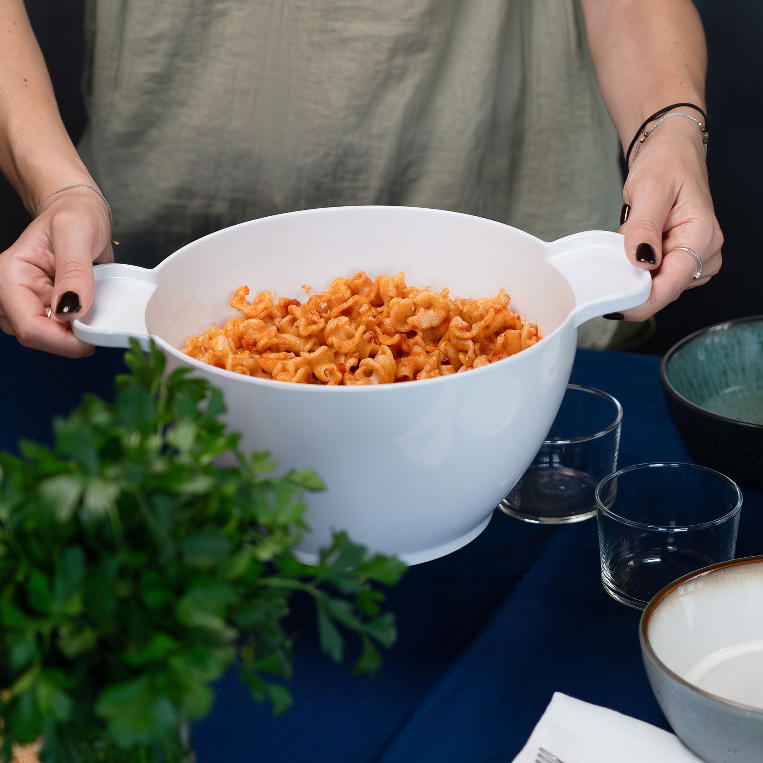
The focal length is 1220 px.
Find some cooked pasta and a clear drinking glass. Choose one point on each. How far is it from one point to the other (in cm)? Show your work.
Cooked pasta: at (363, 334), depth ≈ 71.7 cm
Clear drinking glass: at (663, 525), depth ≈ 67.8 cm
Difference across the image ≈ 19.8 cm
Depth difference = 71.7 − 67.8 = 3.9 cm
Straight-line distance = √(difference across the image² + depth difference²) = √(19.8² + 3.9²) = 20.2 cm
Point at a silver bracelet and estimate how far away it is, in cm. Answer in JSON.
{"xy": [660, 122], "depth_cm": 82.4}
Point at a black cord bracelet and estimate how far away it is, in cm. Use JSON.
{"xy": [654, 117], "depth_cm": 83.0}
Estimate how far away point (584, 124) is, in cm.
103.1
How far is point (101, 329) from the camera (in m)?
0.643
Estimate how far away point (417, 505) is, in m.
0.627
